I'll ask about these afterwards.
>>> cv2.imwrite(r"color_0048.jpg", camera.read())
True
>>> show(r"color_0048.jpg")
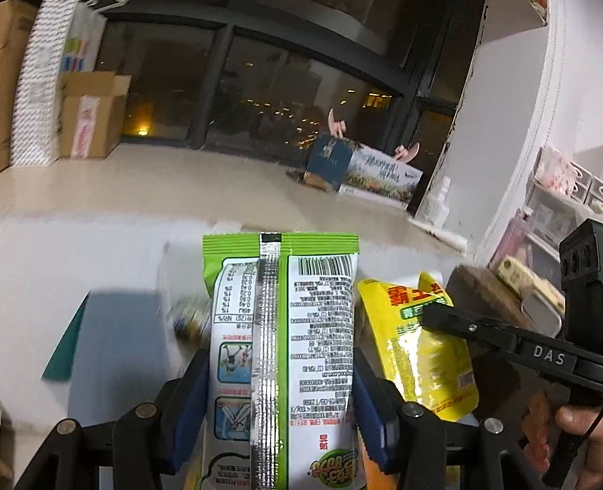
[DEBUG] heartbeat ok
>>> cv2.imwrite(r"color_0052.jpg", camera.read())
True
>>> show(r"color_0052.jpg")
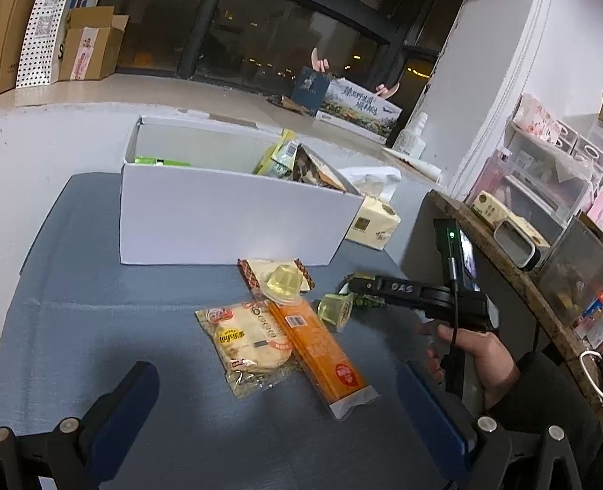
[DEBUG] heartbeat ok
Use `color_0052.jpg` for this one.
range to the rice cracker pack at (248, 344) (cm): 24.0
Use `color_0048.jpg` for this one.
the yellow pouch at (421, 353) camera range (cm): 17.6
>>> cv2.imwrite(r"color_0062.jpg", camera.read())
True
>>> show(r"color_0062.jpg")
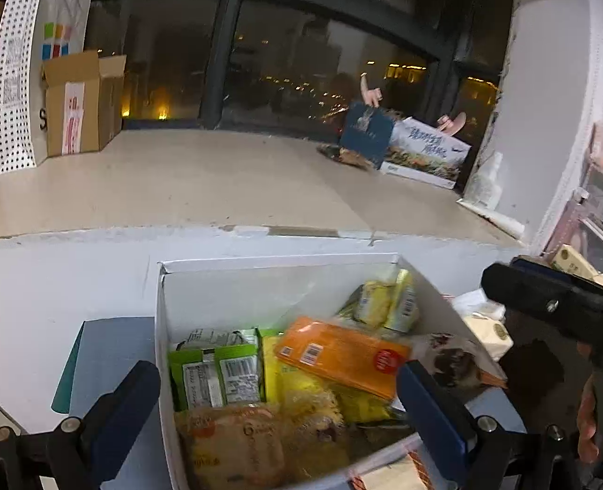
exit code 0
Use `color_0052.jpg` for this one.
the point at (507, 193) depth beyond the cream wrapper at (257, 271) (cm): 44.6
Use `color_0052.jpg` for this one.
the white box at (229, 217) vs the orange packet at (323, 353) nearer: orange packet
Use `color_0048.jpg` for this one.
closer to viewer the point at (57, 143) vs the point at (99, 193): point at (99, 193)
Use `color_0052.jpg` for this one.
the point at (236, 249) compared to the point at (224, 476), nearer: point at (224, 476)
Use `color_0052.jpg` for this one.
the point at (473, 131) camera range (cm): 70.1
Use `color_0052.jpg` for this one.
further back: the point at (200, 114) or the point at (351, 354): point at (200, 114)
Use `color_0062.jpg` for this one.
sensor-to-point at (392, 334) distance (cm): 27.2
